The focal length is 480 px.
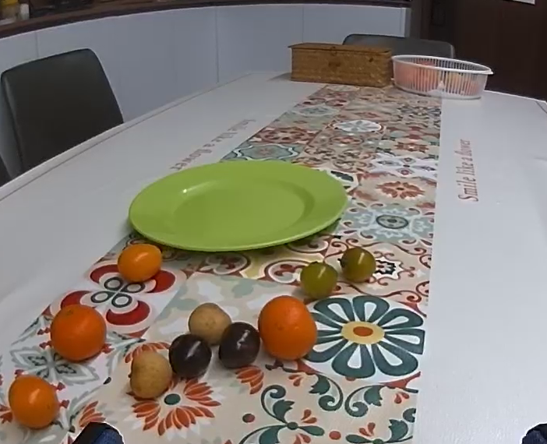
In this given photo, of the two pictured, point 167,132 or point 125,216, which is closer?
point 125,216

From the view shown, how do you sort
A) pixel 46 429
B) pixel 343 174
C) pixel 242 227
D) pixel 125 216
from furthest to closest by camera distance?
pixel 343 174 > pixel 125 216 > pixel 242 227 > pixel 46 429

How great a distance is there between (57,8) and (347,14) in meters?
1.243

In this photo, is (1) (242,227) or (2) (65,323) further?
(1) (242,227)

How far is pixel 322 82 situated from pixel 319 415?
1.087 meters

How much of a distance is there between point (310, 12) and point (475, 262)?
1957 millimetres

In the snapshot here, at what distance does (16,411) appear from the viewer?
240 mm

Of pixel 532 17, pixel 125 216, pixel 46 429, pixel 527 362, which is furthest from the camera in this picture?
pixel 532 17

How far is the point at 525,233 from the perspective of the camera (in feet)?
1.490

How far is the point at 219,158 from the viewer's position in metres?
0.671

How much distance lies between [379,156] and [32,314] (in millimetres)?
497

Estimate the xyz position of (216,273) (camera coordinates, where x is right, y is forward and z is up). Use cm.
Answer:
(-4.8, 39.9, -4.2)

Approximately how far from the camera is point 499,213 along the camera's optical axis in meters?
0.497

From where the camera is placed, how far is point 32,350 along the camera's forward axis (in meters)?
0.315

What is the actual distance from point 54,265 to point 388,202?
13.96 inches

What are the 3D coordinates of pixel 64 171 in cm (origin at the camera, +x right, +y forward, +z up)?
(-31.5, 67.5, 8.2)

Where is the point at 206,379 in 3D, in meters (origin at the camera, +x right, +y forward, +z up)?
(-0.043, 0.287, -0.097)

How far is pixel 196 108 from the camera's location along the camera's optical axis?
0.991m

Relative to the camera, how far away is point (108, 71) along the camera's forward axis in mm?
1518

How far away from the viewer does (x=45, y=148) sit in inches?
46.16

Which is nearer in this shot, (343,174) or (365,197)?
(365,197)

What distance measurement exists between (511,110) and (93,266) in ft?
3.236

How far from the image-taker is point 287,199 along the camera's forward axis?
516 millimetres
